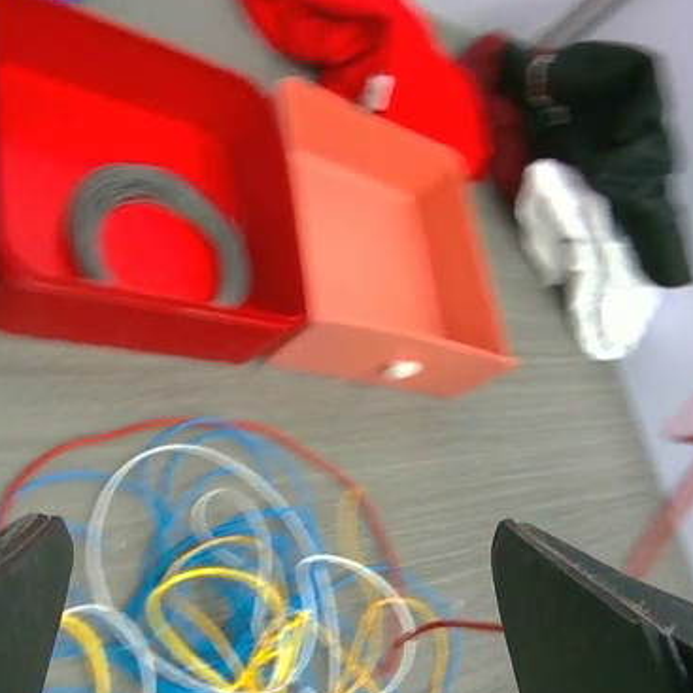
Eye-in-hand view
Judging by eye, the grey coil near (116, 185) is 0.452 meters from the camera.
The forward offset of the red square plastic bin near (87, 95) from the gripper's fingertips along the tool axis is 0.394 meters.
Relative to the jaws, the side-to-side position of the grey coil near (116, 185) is 0.104 meters to the left.
